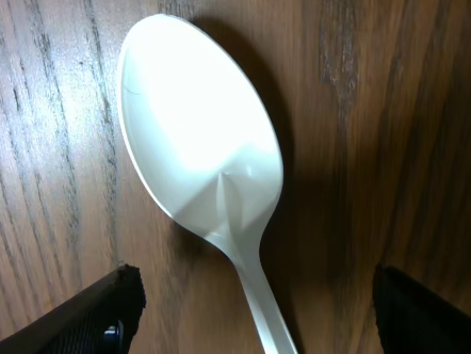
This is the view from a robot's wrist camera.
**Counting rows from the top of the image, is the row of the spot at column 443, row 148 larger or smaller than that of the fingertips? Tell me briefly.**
The row number is smaller for the spot at column 443, row 148.

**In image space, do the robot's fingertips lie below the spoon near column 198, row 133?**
Yes.

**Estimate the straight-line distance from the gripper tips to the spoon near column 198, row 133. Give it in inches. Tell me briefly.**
Around 2 in to the spoon.

